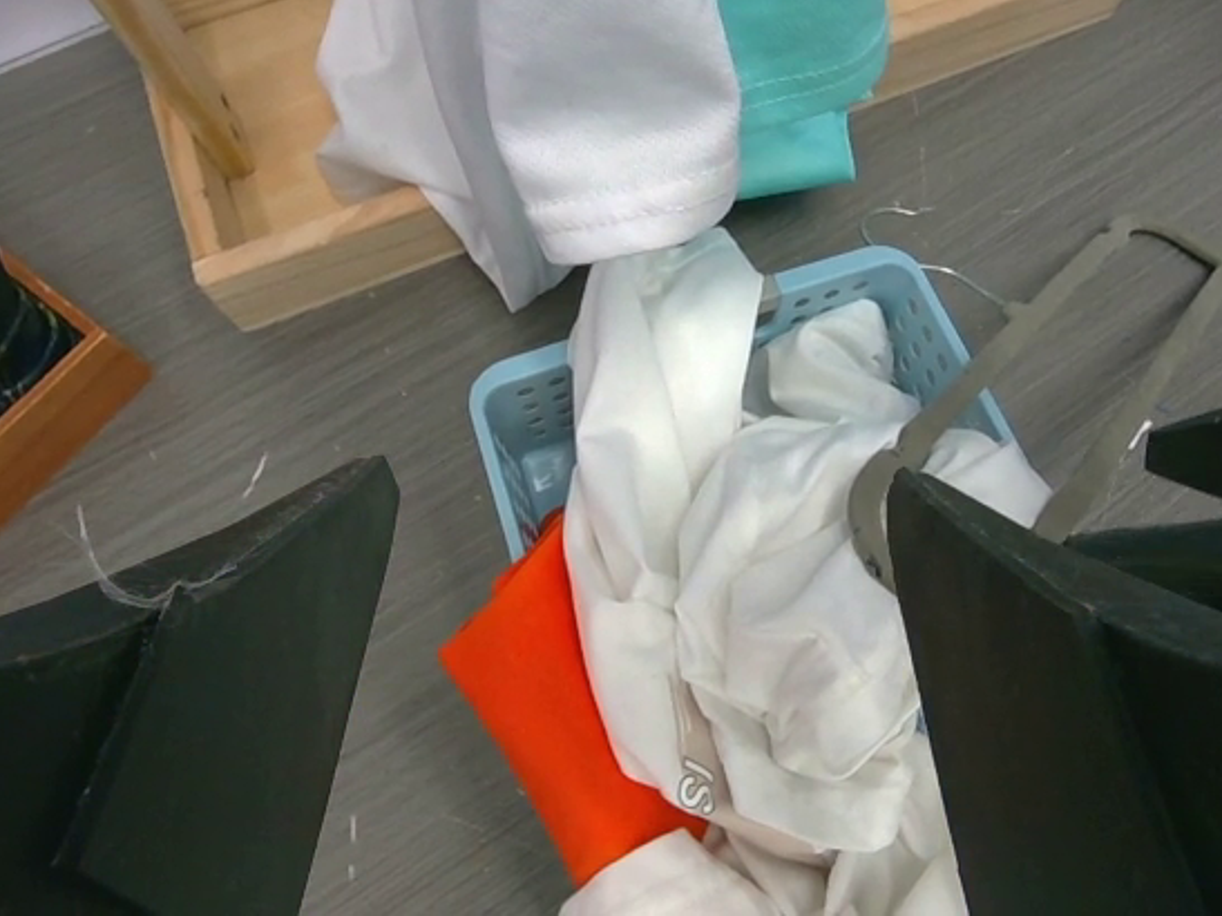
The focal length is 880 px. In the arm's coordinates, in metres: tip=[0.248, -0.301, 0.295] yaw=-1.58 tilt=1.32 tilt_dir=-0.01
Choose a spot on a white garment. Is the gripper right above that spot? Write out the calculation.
White garment: at (526, 61)
Going straight down, the gripper lands at: (639, 638)
Error right in the image ~ -0.026 m
Error up in the image ~ 0.097 m
Image right, in the arm's axes = (cos(yaw), sin(yaw)) = (cos(-1.58), sin(-1.58)) = (-0.009, -1.000)
Image up, in the arm's axes = (-sin(yaw), cos(yaw)) = (1.000, -0.009)
Move = error right * image right + error up * image up = -0.026 * (-0.009, -1.000) + 0.097 * (1.000, -0.009) = (0.097, 0.025) m
New position = tip + move = (0.248, -0.301) + (0.097, 0.025) = (0.345, -0.276) m
Length of the move = sqrt(0.097**2 + 0.025**2) = 0.100 m
Lined up (within 0.02 m)? 0.100 >= 0.02, so no
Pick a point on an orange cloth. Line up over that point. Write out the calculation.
Orange cloth: at (514, 660)
Going straight down, the gripper lands at: (639, 638)
Error right in the image ~ -0.043 m
Error up in the image ~ -0.007 m
Image right, in the arm's axes = (cos(yaw), sin(yaw)) = (cos(-1.58), sin(-1.58)) = (-0.009, -1.000)
Image up, in the arm's axes = (-sin(yaw), cos(yaw)) = (1.000, -0.009)
Move = error right * image right + error up * image up = -0.043 * (-0.009, -1.000) + (-0.007) * (1.000, -0.009) = (-0.007, 0.043) m
New position = tip + move = (0.248, -0.301) + (-0.007, 0.043) = (0.241, -0.258) m
Length of the move = sqrt((-0.007)**2 + 0.043**2) = 0.044 m
Lined up before moving (within 0.02 m)? 0.044 >= 0.02, so no
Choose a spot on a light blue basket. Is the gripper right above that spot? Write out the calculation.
Light blue basket: at (521, 401)
Going straight down, the gripper lands at: (639, 638)
Error right in the image ~ -0.054 m
Error up in the image ~ 0.109 m
Image right, in the arm's axes = (cos(yaw), sin(yaw)) = (cos(-1.58), sin(-1.58)) = (-0.009, -1.000)
Image up, in the arm's axes = (-sin(yaw), cos(yaw)) = (1.000, -0.009)
Move = error right * image right + error up * image up = -0.054 * (-0.009, -1.000) + 0.109 * (1.000, -0.009) = (0.109, 0.053) m
New position = tip + move = (0.248, -0.301) + (0.109, 0.053) = (0.357, -0.248) m
Length of the move = sqrt(0.109**2 + 0.053**2) = 0.121 m
Lined up (within 0.02 m)? 0.121 >= 0.02, so no
